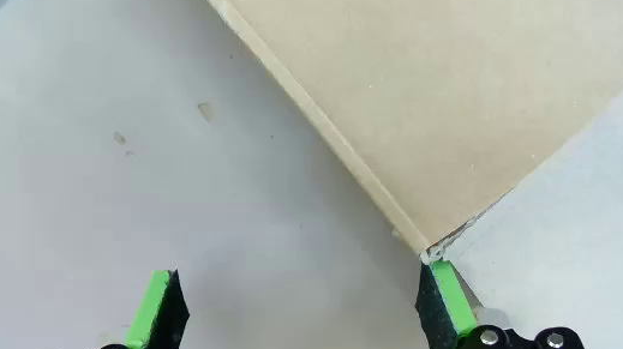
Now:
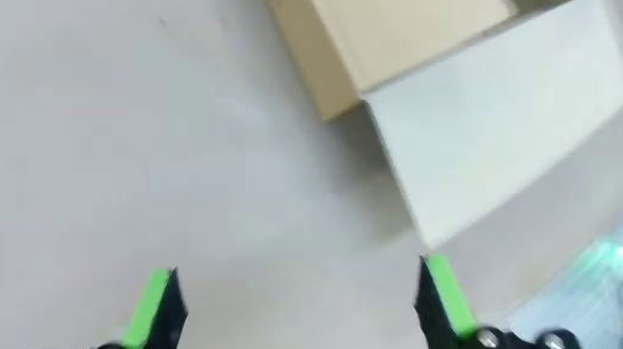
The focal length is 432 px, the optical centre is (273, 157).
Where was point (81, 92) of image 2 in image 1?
[48, 255]
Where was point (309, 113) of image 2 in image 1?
[370, 224]
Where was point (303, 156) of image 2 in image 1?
[372, 297]
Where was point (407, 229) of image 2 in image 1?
out of view
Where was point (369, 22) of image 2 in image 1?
[412, 81]
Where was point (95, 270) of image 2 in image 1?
out of view
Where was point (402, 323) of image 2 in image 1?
out of view
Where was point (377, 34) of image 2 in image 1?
[438, 104]
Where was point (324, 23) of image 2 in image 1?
[310, 117]
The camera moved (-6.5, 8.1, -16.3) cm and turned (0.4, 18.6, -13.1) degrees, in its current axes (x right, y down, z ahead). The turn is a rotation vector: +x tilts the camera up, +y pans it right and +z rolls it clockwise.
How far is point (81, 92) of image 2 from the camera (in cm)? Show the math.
In image 1: (48, 255)
Lens distortion: too large to triangulate
Depth: about 36.0 cm
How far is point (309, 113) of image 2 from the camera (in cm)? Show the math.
In image 1: (370, 224)
Lens distortion: small
Without the rotation = (370, 224) rotated by (-0.4, -18.6, 13.1) degrees = (211, 230)
Disparity in y = 230 - 113 = 117 px
Pixels from centre = 230 - 157 = 73 px
Depth = (focal length * move down - pixels from centre * move ahead) / disparity = (432 * 8.1 - 73 * (-16.3)) / 117 = (3499.2 - (-1189.9)) / 117 = 4689.1 / 117 = 40.1 cm
